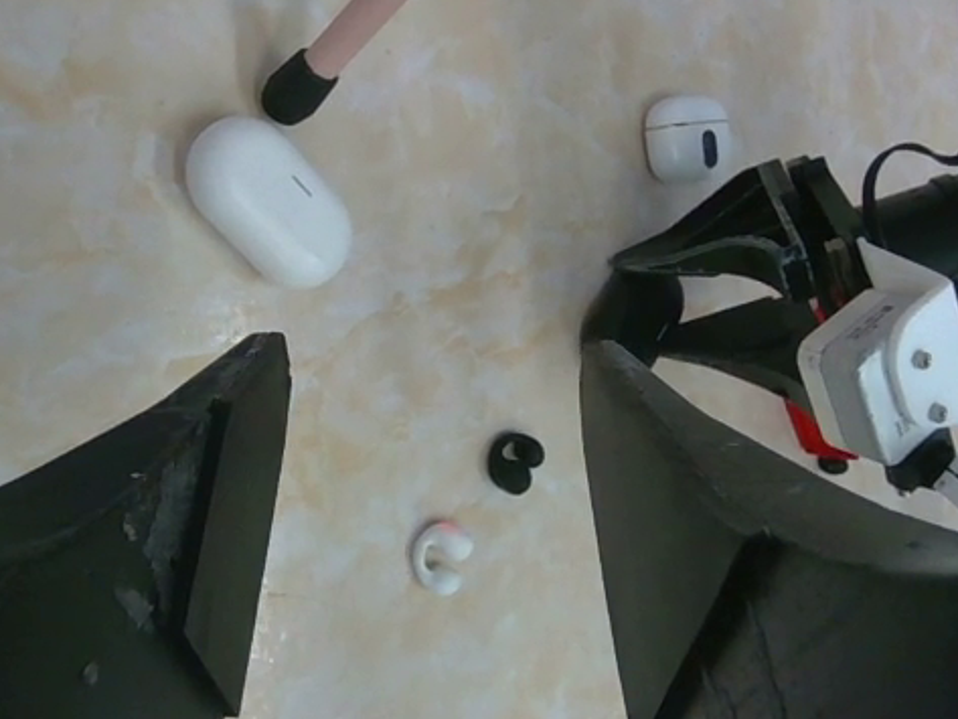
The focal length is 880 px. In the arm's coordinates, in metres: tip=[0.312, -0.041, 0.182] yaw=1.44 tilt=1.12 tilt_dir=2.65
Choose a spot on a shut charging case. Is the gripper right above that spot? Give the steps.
Shut charging case: at (266, 197)
Going straight down, the gripper lands at: (121, 360)
Error right in the picture: about 0.037 m
Error up in the picture: about 0.053 m
Picture right, in the arm's axes = (cos(yaw), sin(yaw)) = (cos(1.44), sin(1.44)) = (0.130, 0.991)
Picture up, in the arm's axes = (-sin(yaw), cos(yaw)) = (-0.991, 0.130)
Move = error right * picture right + error up * picture up = 0.037 * (0.130, 0.991) + 0.053 * (-0.991, 0.130) = (-0.048, 0.044) m
Goal = tip + move = (0.312, -0.041) + (-0.048, 0.044) = (0.264, 0.003) m
Distance to move = sqrt((-0.048)^2 + 0.044^2) = 0.065 m
Lined up (within 0.02 m)? 0.065 >= 0.02, so no
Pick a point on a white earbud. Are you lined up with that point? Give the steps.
White earbud: at (440, 555)
Going straight down, the gripper lands at: (121, 360)
Error right in the picture: about 0.130 m
Error up in the picture: about -0.077 m
Picture right, in the arm's axes = (cos(yaw), sin(yaw)) = (cos(1.44), sin(1.44)) = (0.130, 0.991)
Picture up, in the arm's axes = (-sin(yaw), cos(yaw)) = (-0.991, 0.130)
Move = error right * picture right + error up * picture up = 0.130 * (0.130, 0.991) + (-0.077) * (-0.991, 0.130) = (0.093, 0.119) m
Goal = tip + move = (0.312, -0.041) + (0.093, 0.119) = (0.405, 0.078) m
Distance to move = sqrt(0.093^2 + 0.119^2) = 0.151 m
Lined up (within 0.02 m)? 0.151 >= 0.02, so no
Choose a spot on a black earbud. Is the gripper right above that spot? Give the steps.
Black earbud: at (515, 462)
Going straight down, the gripper lands at: (121, 360)
Error right in the picture: about 0.167 m
Error up in the picture: about -0.043 m
Picture right, in the arm's axes = (cos(yaw), sin(yaw)) = (cos(1.44), sin(1.44)) = (0.130, 0.991)
Picture up, in the arm's axes = (-sin(yaw), cos(yaw)) = (-0.991, 0.130)
Move = error right * picture right + error up * picture up = 0.167 * (0.130, 0.991) + (-0.043) * (-0.991, 0.130) = (0.064, 0.160) m
Goal = tip + move = (0.312, -0.041) + (0.064, 0.160) = (0.376, 0.119) m
Distance to move = sqrt(0.064^2 + 0.160^2) = 0.172 m
Lined up (within 0.02 m)? 0.172 >= 0.02, so no
